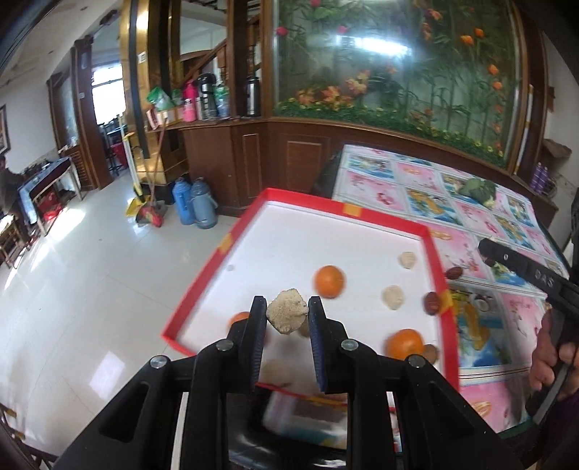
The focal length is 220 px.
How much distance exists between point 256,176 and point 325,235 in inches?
53.49

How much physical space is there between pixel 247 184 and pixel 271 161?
0.806ft

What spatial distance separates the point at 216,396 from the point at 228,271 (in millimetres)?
195

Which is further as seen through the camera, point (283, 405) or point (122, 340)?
point (122, 340)

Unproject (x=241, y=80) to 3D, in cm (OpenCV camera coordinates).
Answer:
(-31.2, -113.0, 120.8)

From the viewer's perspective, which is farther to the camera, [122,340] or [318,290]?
[122,340]

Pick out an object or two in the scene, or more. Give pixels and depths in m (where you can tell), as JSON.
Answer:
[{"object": "red-rimmed white tray", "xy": [434, 253], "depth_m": 0.251}, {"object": "patterned worktop", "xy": [507, 217]}, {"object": "red date", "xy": [431, 304], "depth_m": 0.204}]

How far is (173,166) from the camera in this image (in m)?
1.775

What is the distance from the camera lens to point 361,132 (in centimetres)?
116.9

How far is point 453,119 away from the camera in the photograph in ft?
3.209

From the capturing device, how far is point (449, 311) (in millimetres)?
183

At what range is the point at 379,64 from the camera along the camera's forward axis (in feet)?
3.036

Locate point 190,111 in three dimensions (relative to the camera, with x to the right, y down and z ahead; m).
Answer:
(-0.721, -0.993, 1.335)

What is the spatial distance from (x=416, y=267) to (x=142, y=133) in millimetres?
2149

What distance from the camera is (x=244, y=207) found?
1.648 meters

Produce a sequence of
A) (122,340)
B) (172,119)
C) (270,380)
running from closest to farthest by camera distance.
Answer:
(270,380) < (122,340) < (172,119)

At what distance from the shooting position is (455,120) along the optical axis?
3.197 feet

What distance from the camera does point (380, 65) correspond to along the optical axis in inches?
36.39
